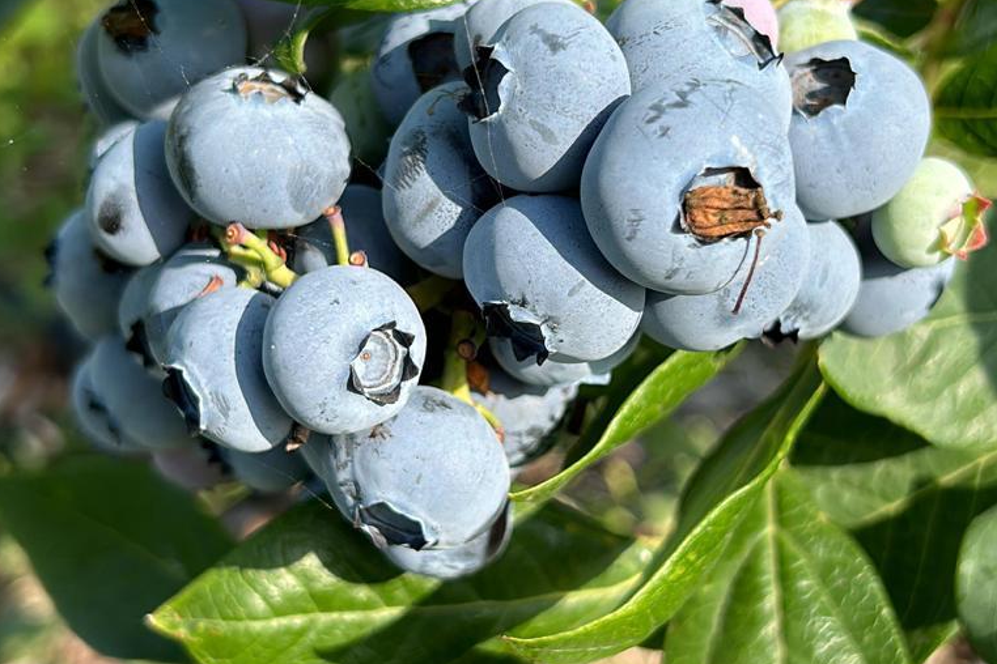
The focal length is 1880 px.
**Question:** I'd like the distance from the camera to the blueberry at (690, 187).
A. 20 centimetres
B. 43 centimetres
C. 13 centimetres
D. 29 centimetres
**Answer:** C.

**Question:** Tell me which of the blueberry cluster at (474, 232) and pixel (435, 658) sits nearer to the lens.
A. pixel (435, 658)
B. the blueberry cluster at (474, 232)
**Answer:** B.

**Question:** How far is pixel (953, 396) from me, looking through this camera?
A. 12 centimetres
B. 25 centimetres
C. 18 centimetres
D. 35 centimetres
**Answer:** C.

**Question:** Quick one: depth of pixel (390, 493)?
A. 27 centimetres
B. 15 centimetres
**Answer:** B.

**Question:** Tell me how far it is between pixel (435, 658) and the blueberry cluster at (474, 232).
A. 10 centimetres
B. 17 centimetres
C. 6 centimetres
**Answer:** C.

